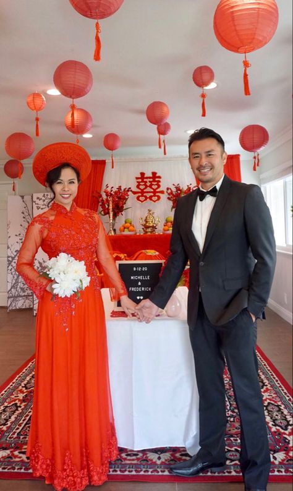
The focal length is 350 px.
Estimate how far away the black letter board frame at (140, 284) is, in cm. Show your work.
Edge pixels: (115, 262), (164, 262)
Real size ≈ 27.2 cm
Size in pixels = 164 - 115 = 49 px
Distance from the camera = focal length · real size / size in pixels = 350 · 27.2 / 49 = 194.3 cm
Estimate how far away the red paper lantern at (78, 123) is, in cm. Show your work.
Edge pixels: (68, 131), (88, 112)
Real size ≈ 27.8 cm
Size in pixels = √((88 - 68)² + (131 - 112)²) = 28 px
Distance from the camera = focal length · real size / size in pixels = 350 · 27.8 / 28 = 347.5 cm
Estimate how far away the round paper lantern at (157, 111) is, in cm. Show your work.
Edge pixels: (157, 101), (157, 125)
Real size ≈ 24.8 cm
Size in pixels = 125 - 101 = 24 px
Distance from the camera = focal length · real size / size in pixels = 350 · 24.8 / 24 = 361.7 cm
